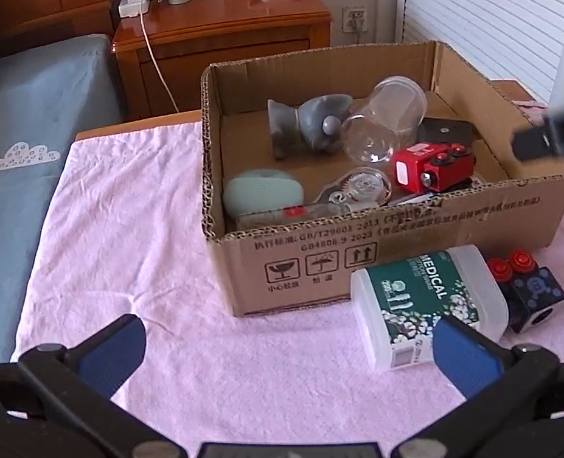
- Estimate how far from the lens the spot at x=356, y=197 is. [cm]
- Around 33.1 centimeters.
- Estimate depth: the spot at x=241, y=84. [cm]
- Somewhere near 43.9 centimeters.
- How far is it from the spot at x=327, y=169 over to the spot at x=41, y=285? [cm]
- Around 25.5 centimeters, point to point.
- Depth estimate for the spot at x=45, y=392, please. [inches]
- It's roughly 3.0 inches from the lens.
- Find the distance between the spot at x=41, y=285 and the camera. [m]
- Somewhere near 0.325 meters.
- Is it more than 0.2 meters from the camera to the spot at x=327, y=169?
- Yes
